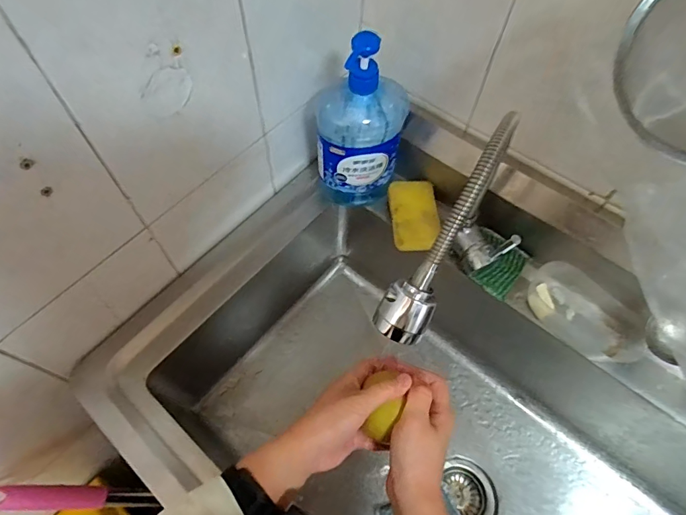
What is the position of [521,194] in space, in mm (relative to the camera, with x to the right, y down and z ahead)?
(337, -120, 821)

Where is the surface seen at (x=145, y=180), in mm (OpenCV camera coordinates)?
(-219, -85, 457)

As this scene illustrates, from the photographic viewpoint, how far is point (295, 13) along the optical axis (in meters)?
0.495

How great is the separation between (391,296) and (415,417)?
10.9 centimetres

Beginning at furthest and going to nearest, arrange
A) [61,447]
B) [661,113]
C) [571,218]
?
[571,218], [61,447], [661,113]

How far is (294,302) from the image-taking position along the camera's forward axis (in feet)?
2.689

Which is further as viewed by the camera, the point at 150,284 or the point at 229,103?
the point at 150,284

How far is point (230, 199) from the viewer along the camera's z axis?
1.965ft

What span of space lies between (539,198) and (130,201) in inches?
27.23

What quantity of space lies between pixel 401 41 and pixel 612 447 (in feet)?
2.276

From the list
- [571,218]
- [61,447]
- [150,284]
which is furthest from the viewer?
[571,218]

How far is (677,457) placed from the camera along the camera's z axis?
591mm

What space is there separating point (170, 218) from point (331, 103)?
0.826 feet

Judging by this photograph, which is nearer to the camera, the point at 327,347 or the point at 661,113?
the point at 661,113

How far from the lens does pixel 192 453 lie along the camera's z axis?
0.495 m

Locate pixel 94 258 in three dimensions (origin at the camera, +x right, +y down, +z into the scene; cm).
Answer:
(-28.1, 0.1, 46.2)

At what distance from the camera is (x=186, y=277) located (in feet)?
1.973

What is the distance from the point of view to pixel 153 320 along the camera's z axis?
0.570m

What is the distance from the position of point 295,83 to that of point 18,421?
0.569 metres

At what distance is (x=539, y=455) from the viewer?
0.719 meters

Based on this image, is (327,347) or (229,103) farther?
(327,347)

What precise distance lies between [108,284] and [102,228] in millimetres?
90

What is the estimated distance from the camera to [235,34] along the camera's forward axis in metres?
0.442
